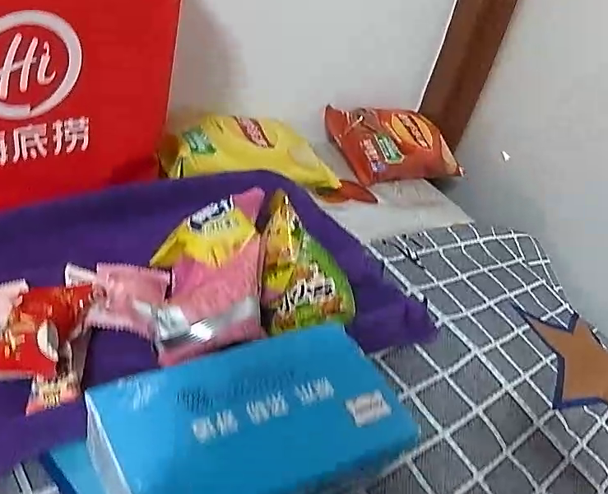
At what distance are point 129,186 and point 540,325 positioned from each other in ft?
1.333

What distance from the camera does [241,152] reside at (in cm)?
49.3

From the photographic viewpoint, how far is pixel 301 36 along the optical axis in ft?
1.843

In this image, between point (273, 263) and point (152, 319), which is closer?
point (152, 319)

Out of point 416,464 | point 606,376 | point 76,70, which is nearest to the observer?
point 416,464

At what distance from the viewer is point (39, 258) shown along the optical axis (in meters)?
0.355

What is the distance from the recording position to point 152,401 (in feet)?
0.707

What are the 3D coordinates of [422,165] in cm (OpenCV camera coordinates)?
(15.7, -11.3, 65.5)

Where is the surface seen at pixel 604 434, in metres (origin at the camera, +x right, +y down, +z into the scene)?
(0.271, 0.136, 0.367)

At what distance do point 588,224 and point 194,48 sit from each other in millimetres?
517

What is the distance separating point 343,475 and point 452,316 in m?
0.236

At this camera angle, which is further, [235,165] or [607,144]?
[607,144]

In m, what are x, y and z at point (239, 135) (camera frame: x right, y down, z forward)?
(-0.061, -0.116, 0.513)

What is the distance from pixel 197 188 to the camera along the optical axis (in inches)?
17.49

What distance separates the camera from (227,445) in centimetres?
20.9

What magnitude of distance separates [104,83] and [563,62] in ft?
1.840

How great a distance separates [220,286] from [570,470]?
0.957 ft

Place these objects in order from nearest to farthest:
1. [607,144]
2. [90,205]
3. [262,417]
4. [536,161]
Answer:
1. [262,417]
2. [90,205]
3. [607,144]
4. [536,161]

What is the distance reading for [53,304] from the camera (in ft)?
0.859

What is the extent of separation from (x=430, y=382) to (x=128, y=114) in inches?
12.10

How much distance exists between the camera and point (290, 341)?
0.896ft

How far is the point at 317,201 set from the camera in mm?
534

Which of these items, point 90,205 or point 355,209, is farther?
point 355,209
